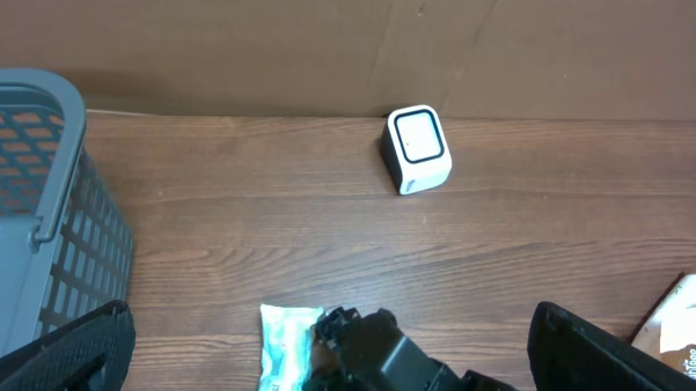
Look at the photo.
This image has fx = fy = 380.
**Question:** What distance separates the grey basket at <43, 236> from the camera? Give it in centimeters. Roughly is fine. Write numbers in words.
**Answer:** twenty-nine centimetres

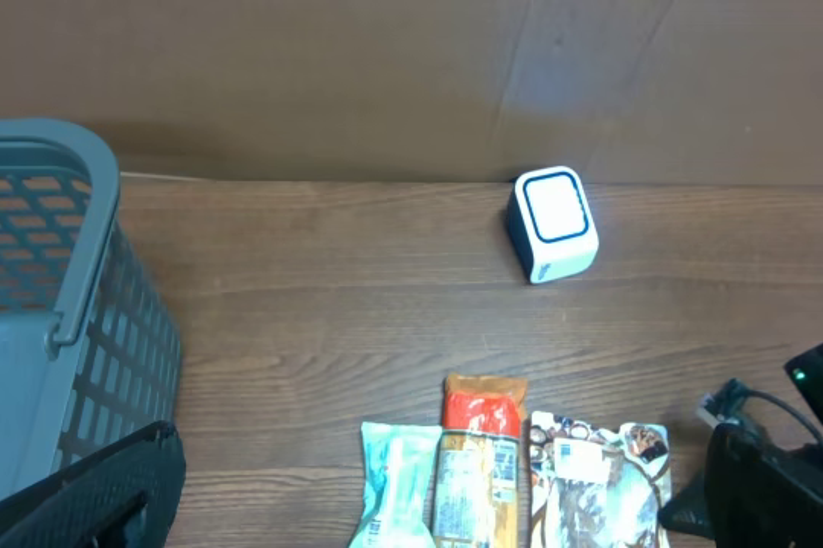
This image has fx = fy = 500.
**Question:** What distance separates the grey basket at <64, 349> from the camera? Give it in centimeters. Roughly is fine. Write numbers in words.
**Answer:** thirty centimetres

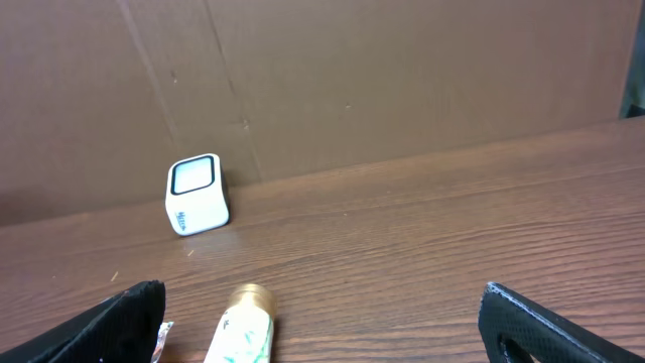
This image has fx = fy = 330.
**Question:** What distance separates the tube at <240, 344> from the camera? Give it in centimeters. Roughly is fine. Write numbers in words.
**Answer:** twenty-six centimetres

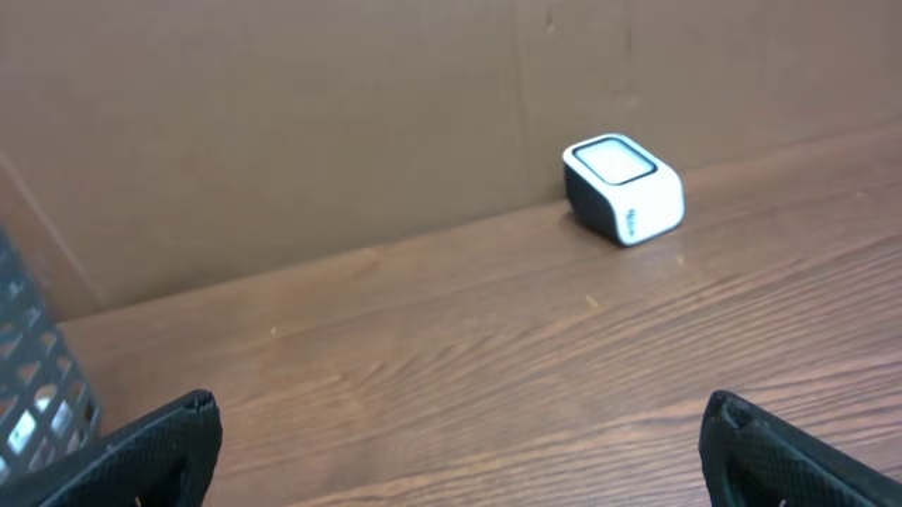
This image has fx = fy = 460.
**Question:** What distance separates the grey basket at <48, 402> from the camera? Give it in centimeters. Roughly is fine. Write numbers in words.
**Answer:** thirty-one centimetres

